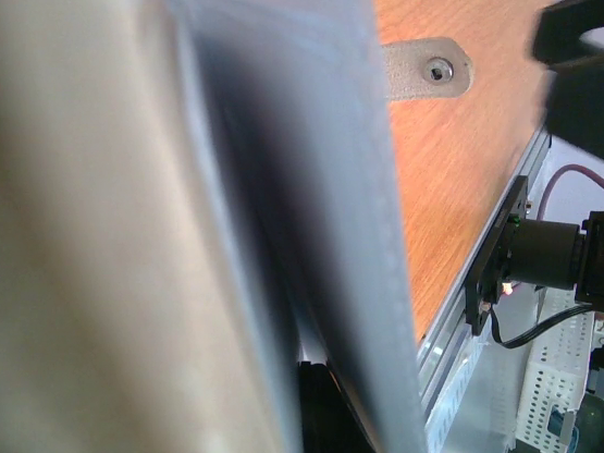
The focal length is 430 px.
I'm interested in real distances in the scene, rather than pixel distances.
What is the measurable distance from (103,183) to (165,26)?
3.7cm

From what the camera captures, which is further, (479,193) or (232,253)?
(479,193)

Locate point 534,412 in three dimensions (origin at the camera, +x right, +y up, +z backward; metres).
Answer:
(0.407, -0.325, -0.745)

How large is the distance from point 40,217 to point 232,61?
0.179ft

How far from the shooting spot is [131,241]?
0.092 meters

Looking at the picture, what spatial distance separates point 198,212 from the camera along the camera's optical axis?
9.9 centimetres

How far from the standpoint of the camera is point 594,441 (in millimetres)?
1881

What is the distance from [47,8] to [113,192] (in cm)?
3.6

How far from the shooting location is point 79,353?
0.093 metres

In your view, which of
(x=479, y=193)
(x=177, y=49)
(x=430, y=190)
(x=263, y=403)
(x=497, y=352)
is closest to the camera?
(x=263, y=403)

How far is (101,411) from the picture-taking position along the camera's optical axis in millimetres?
97

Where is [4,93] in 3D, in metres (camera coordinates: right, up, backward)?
(-0.055, 0.025, -0.076)

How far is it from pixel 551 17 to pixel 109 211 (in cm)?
13.3

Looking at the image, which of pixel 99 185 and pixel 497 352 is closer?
pixel 99 185

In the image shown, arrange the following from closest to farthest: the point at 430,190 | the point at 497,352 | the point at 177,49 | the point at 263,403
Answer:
the point at 263,403, the point at 177,49, the point at 430,190, the point at 497,352

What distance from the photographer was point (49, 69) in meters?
0.080

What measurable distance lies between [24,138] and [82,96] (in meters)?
0.014

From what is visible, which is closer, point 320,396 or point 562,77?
point 320,396

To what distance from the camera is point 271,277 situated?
115mm

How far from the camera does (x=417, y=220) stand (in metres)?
0.253

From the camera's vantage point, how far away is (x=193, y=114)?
0.318 feet

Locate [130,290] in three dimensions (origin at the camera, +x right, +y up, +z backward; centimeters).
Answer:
(-3.9, -1.4, -9.4)

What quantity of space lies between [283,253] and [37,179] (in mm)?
60
